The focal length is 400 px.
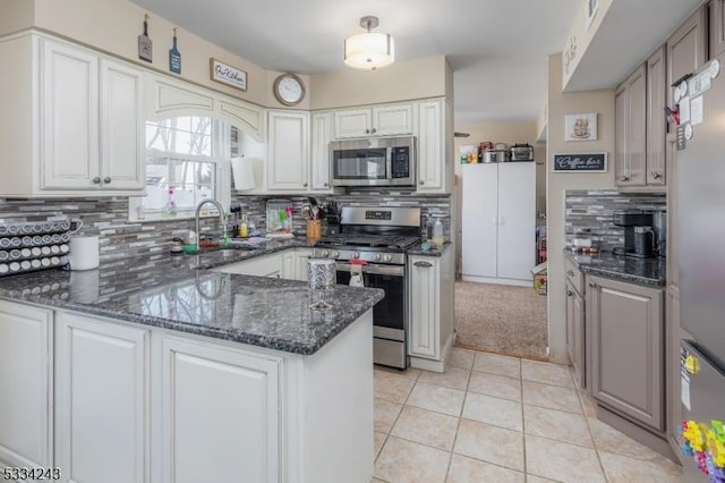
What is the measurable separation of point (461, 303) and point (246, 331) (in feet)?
13.8

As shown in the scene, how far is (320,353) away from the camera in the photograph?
4.14ft

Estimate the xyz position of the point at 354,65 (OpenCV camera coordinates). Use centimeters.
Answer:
(-5, -110, 247)

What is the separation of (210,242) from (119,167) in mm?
1097

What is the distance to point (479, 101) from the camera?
4.85 meters

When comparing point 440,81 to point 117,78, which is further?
point 440,81

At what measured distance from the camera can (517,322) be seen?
4.25m

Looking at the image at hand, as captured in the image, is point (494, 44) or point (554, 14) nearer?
point (554, 14)

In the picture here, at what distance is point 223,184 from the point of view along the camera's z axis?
3557 mm

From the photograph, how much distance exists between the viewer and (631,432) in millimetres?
2182

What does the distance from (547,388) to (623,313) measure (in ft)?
3.08

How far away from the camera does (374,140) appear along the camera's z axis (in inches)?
136

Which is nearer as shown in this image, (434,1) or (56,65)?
(56,65)

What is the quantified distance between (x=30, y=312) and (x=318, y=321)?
1330 mm

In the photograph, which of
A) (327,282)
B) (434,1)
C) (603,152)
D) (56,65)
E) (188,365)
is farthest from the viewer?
(603,152)

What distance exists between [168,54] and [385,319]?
7.86 ft

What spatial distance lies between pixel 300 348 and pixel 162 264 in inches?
68.5

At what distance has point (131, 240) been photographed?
2.66 meters

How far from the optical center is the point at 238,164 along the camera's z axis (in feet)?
11.6

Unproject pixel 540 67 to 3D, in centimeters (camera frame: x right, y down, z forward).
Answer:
(161, -157, 359)

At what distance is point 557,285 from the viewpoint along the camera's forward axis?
3.22 metres

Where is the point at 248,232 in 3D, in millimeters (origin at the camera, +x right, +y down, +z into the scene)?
(-1069, -80, 3727)

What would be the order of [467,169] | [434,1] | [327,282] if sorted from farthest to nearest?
[467,169] > [434,1] > [327,282]
